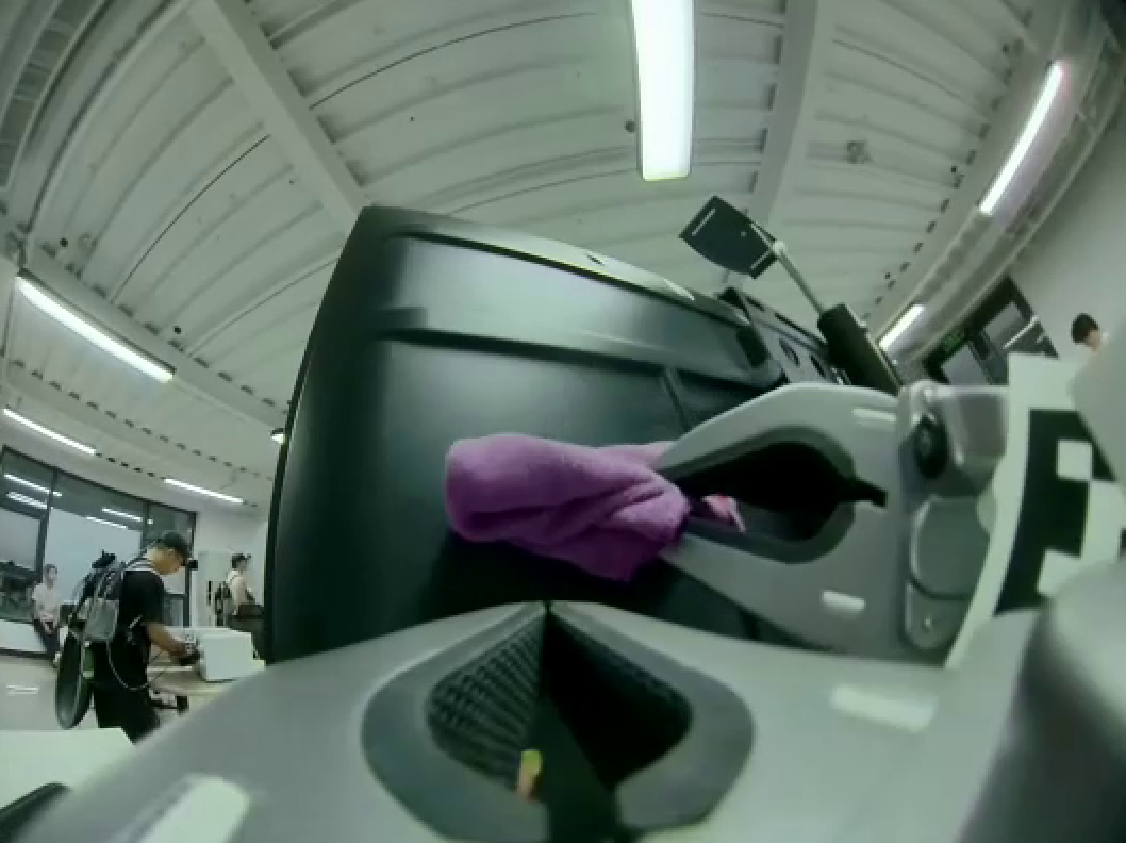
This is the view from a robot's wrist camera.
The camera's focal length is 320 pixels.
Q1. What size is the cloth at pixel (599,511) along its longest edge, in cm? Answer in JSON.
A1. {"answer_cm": 10.1}

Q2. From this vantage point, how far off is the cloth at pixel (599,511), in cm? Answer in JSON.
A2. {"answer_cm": 12.8}

